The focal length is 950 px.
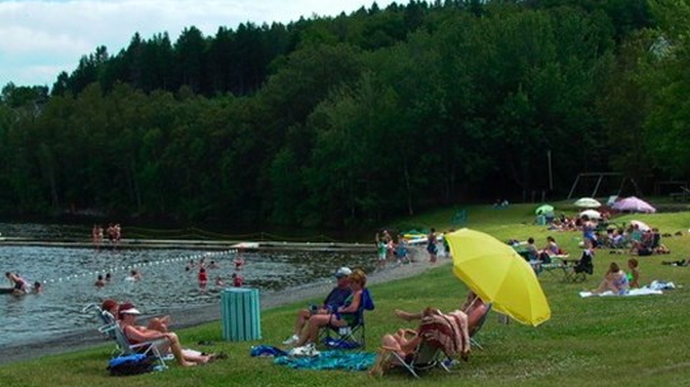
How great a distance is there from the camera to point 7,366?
16.6m

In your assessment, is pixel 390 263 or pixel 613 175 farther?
pixel 613 175

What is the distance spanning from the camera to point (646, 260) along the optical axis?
31.9 m

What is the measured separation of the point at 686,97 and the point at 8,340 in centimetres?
5052

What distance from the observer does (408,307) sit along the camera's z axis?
72.4 ft

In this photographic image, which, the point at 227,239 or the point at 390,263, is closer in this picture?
the point at 390,263

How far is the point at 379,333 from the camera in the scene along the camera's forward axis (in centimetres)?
1737

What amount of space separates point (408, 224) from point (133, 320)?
6176 centimetres

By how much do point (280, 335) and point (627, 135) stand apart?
60170 mm

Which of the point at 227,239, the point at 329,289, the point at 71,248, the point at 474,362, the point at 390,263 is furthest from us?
the point at 227,239

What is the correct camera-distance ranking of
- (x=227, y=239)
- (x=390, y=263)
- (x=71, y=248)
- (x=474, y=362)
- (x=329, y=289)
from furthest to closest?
(x=227, y=239) → (x=71, y=248) → (x=390, y=263) → (x=329, y=289) → (x=474, y=362)

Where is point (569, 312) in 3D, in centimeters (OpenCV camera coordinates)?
(444, 236, 1886)

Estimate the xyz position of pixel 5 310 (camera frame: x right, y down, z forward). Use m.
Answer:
(-12.34, 4.25, 34.26)

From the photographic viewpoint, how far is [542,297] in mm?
14051

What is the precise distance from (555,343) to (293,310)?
39.1 feet

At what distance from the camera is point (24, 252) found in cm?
6049

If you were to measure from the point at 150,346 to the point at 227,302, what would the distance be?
3105 mm

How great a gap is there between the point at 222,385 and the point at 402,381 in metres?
2.47

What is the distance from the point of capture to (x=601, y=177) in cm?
7911

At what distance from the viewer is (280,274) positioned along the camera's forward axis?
44.6 metres

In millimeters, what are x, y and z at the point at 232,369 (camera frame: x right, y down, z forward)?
(-1636, 2565, 13805)

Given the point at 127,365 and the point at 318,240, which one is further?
the point at 318,240

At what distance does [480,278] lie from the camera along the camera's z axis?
13682 mm
